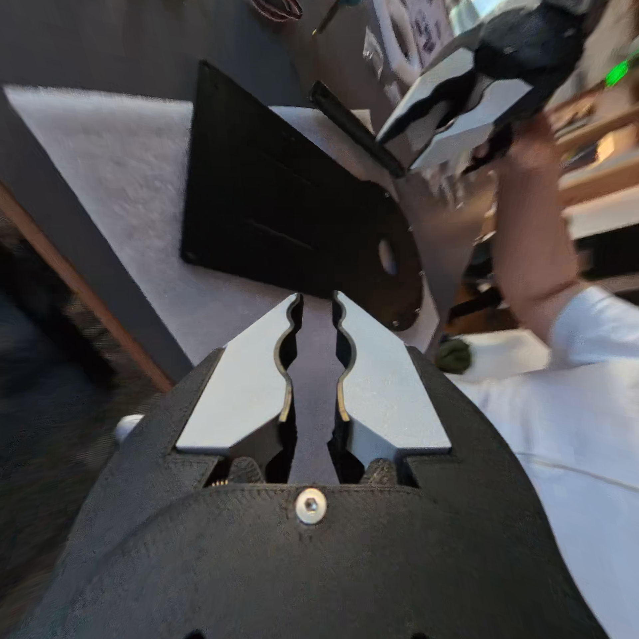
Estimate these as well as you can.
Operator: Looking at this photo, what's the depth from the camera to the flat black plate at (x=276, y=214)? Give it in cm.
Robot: ~18.2 cm
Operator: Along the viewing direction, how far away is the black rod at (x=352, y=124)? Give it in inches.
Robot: ~10.1 in
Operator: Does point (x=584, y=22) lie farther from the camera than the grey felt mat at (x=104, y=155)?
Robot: yep
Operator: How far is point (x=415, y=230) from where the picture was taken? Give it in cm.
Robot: ~37.4 cm
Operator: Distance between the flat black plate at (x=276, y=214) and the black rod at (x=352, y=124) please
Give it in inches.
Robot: ~5.9 in
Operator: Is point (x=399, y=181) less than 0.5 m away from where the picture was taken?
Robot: yep
